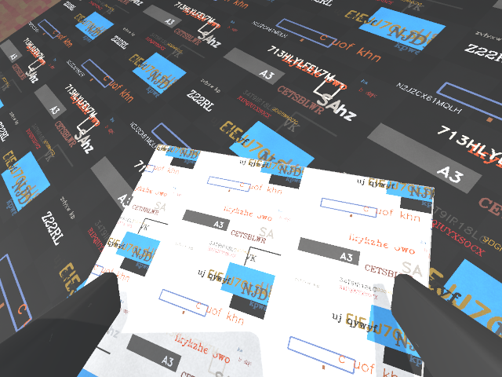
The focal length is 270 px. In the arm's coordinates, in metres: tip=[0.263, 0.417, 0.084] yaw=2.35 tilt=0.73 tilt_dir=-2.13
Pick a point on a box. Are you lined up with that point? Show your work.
Box: pixel (261, 271)
Going straight down, the gripper lands at: (264, 297)
Error right in the picture: about -0.001 m
Error up in the picture: about 0.011 m
Picture right, in the arm's axes = (cos(yaw), sin(yaw)) = (cos(2.35), sin(2.35)) = (-0.703, 0.711)
Picture up, in the arm's axes = (-sin(yaw), cos(yaw)) = (-0.711, -0.703)
Move = error right * picture right + error up * picture up = -0.001 * (-0.703, 0.711) + 0.011 * (-0.711, -0.703) = (-0.007, -0.008) m
Goal = tip + move = (0.263, 0.417) + (-0.007, -0.008) = (0.256, 0.409) m
Length of the move = sqrt((-0.007)^2 + (-0.008)^2) = 0.011 m
Lined up (within 0.02 m)? 0.011 < 0.02, so yes
